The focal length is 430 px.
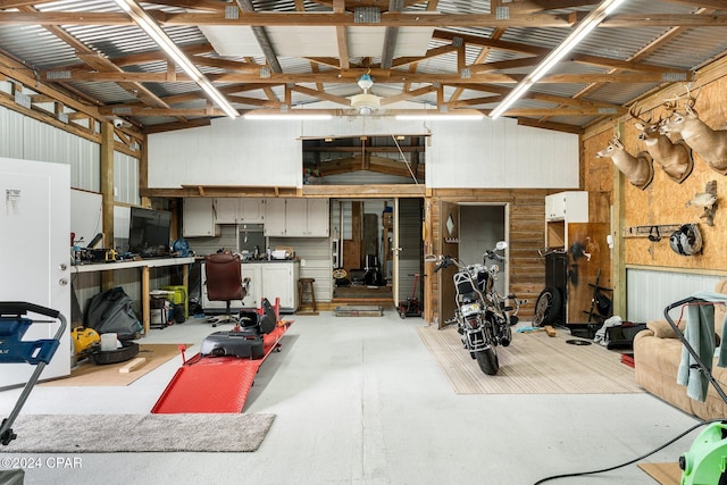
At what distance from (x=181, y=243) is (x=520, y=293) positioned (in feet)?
20.3

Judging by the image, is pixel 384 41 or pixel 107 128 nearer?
pixel 384 41

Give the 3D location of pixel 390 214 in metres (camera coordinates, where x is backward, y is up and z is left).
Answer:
(-11.89, 0.79, -0.74)

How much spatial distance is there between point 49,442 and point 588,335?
19.9ft

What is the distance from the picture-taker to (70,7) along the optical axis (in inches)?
154

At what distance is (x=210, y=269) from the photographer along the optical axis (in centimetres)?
659

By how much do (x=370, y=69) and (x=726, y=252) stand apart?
4395 mm

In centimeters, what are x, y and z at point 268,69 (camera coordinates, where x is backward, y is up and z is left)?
(-505, 204, 112)

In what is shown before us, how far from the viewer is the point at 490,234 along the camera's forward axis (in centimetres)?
914

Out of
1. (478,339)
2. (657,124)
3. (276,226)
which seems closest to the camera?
(478,339)

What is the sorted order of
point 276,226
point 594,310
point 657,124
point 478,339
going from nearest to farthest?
point 478,339, point 657,124, point 594,310, point 276,226

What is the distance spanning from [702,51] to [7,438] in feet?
21.5

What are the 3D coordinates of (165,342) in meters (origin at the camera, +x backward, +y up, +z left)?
(-5.77, -1.35, 2.68)

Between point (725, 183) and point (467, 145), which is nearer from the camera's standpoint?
point (725, 183)

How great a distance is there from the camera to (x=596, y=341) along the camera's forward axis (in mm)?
5629

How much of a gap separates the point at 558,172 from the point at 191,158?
6617mm

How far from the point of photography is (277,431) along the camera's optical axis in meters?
2.95

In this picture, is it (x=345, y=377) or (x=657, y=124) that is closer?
(x=345, y=377)

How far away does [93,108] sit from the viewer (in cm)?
617

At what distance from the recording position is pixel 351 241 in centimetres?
1209

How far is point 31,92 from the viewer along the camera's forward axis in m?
4.98

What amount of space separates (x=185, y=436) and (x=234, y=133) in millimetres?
6054

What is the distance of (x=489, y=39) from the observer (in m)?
5.00
